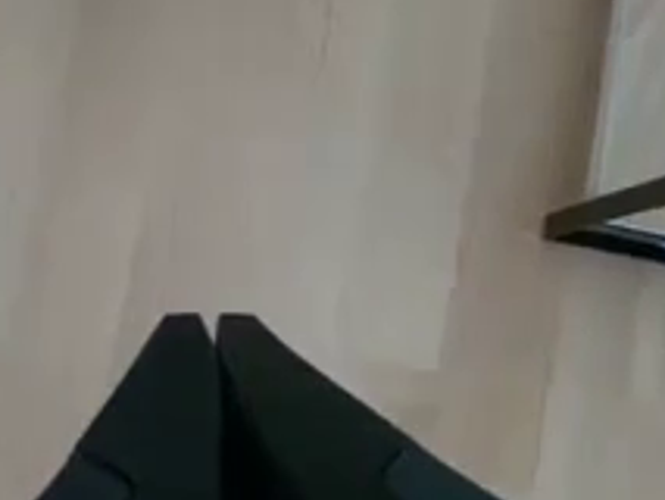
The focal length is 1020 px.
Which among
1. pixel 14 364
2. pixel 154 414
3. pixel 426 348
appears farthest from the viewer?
pixel 426 348

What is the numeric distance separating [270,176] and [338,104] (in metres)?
0.05

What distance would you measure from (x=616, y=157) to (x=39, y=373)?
0.844ft

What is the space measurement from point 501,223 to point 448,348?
61mm

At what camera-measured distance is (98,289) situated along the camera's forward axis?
1.448ft

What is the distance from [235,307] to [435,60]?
146 mm

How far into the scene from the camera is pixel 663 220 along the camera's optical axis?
17.48 inches

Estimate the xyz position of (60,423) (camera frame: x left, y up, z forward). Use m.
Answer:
(0.118, -0.076, 0.432)

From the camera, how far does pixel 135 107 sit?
0.45 meters

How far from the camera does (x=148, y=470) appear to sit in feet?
0.23

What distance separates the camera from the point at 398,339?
46.4 centimetres

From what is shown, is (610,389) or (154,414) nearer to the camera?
(154,414)

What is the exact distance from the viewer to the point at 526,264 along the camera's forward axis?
47.9cm

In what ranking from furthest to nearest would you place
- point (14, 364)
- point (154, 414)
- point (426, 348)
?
point (426, 348) → point (14, 364) → point (154, 414)

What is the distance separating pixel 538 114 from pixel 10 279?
0.25 m

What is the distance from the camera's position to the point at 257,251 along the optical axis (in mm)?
457

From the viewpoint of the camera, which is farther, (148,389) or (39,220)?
(39,220)

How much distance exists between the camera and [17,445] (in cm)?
42.8

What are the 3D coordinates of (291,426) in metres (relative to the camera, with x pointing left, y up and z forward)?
(0.003, -0.014, 0.081)

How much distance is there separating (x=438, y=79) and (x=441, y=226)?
0.07 meters

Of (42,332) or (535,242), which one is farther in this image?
(535,242)

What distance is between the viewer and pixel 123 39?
1.494 ft

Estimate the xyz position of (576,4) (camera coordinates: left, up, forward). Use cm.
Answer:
(-10.9, 11.4, 49.7)
